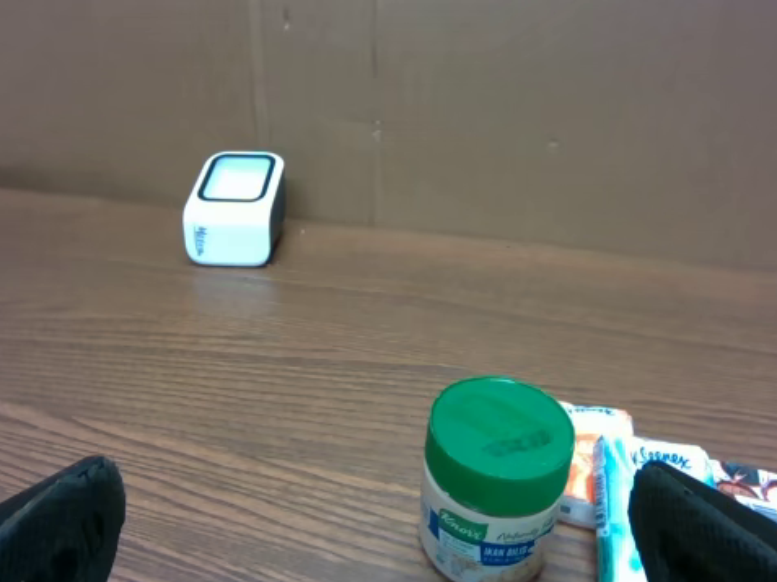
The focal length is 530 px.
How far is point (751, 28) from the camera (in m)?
0.459
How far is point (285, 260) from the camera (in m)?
0.566
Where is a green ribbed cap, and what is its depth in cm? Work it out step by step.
Location: (502, 437)
Edges: (427, 432), (570, 461)
Span in the image = √((570 - 427)² + (461 - 432)²) = 146 px
Physical span ≈ 6.1 cm
Distance from the camera = focal length × physical span / span in the image = 530 × 6.1 / 146 = 22.1 cm
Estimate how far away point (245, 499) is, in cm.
29.9
